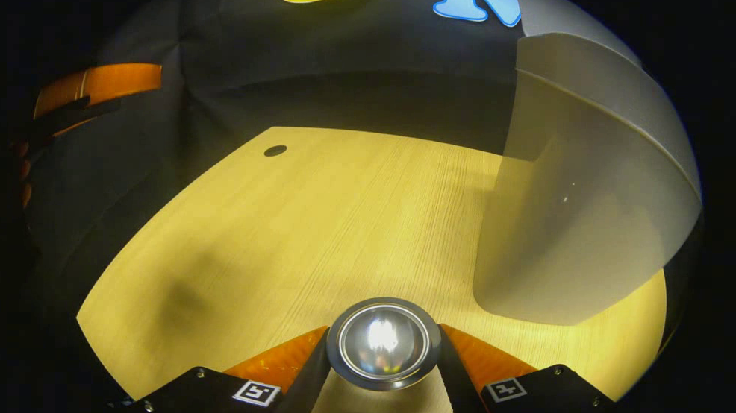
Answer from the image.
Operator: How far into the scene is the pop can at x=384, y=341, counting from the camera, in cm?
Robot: Around 10.8 cm
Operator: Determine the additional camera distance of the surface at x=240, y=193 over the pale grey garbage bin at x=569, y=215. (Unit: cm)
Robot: Around 29.9 cm
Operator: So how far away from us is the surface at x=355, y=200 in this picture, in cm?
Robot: Around 35.0 cm
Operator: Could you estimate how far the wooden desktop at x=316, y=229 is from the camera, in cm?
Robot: Around 31.1 cm
